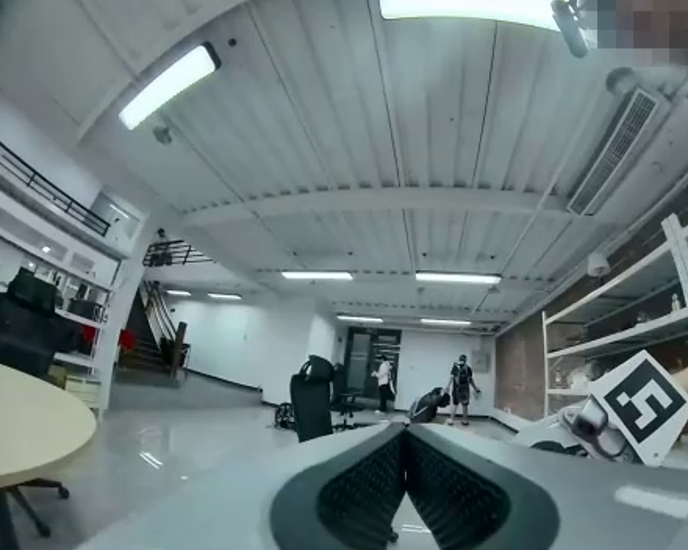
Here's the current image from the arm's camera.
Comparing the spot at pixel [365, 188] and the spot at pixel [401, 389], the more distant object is the spot at pixel [401, 389].
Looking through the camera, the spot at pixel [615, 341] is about 101 centimeters away.
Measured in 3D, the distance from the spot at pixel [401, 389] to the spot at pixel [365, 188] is 438 centimeters.
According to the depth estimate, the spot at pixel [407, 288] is 460 centimeters from the camera.
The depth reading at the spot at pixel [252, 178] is 265 centimeters.
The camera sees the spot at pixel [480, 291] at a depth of 398 centimeters.
